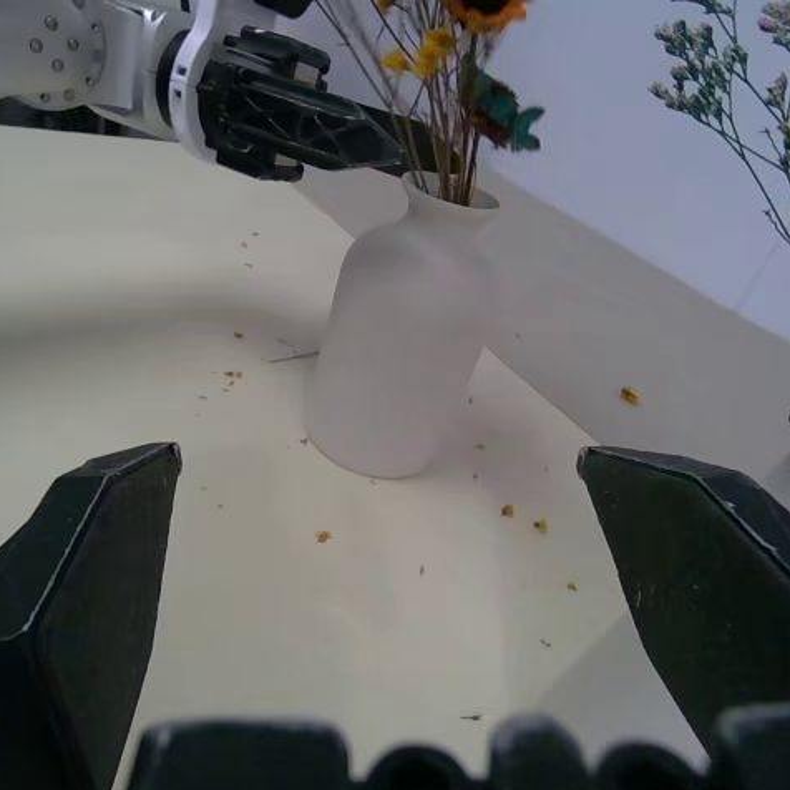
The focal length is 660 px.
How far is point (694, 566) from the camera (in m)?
0.075
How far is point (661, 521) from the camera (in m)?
0.081
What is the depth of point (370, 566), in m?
0.291
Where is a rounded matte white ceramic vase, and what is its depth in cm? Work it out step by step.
Pixel: (400, 334)
Edges: (333, 302), (481, 351)
Apparent span = √((481 - 333)² + (351 - 302)²) = 156 px
True span ≈ 7.4 cm
Distance = focal length · true span / apparent span = 660 · 7.4 / 156 = 31.3 cm
